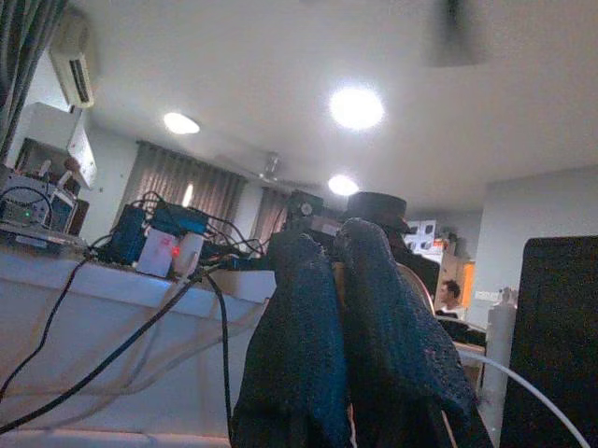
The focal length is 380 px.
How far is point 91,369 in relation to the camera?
1.394 ft

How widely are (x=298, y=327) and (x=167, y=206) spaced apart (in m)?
0.512

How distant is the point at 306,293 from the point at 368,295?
0.45 inches

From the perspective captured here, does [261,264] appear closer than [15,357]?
No

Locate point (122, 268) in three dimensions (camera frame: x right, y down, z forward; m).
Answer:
(-0.221, 0.056, 0.467)

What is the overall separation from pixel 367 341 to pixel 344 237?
32mm

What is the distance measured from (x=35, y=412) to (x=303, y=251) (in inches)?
16.41

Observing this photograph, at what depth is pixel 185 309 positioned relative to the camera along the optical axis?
1.550ft

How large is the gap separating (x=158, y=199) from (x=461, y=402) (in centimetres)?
53.7

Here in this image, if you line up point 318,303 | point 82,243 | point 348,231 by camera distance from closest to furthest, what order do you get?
point 318,303 < point 348,231 < point 82,243

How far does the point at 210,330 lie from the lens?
0.490 metres

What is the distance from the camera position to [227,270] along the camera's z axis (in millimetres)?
520

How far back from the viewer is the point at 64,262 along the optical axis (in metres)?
0.420

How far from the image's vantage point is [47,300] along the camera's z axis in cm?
41.3

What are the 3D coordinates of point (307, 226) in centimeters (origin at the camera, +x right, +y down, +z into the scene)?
(1.1, 0.5, 70.0)

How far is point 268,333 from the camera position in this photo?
0.216ft

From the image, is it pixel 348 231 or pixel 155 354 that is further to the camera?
pixel 155 354

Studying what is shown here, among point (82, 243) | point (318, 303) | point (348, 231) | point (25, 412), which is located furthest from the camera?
point (82, 243)

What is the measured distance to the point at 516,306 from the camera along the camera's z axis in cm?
71.6

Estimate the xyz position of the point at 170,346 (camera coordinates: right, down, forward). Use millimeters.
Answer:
(-162, 152, 466)

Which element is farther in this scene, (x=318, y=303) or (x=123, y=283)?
(x=123, y=283)

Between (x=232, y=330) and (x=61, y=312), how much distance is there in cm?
19.9

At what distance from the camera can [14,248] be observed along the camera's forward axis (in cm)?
40.2
